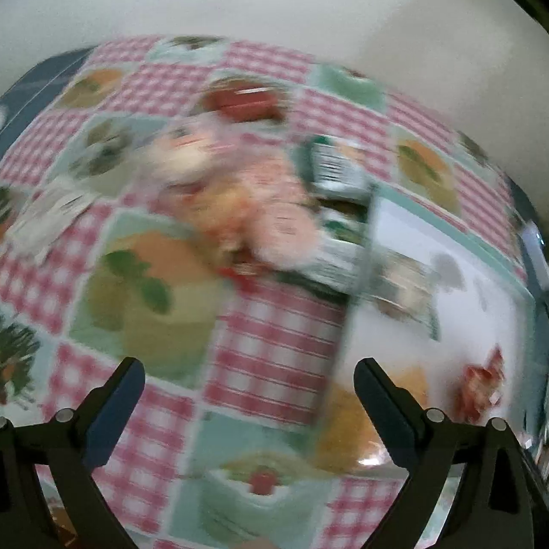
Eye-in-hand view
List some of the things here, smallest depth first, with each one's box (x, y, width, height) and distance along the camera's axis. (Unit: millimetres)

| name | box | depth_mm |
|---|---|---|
| clear plastic packet | [311, 362, 117, 112] | 123 |
| clear plastic bag | [165, 174, 92, 97] | 176 |
| clear plastic packet | [367, 248, 72, 92] | 180 |
| clear plastic packet | [140, 113, 99, 73] | 182 |
| white plastic wrapper | [6, 176, 92, 88] | 182 |
| clear plastic bag | [236, 147, 76, 58] | 185 |
| clear plastic packet | [309, 135, 64, 67] | 204 |
| clear plastic packet | [200, 76, 89, 46] | 227 |

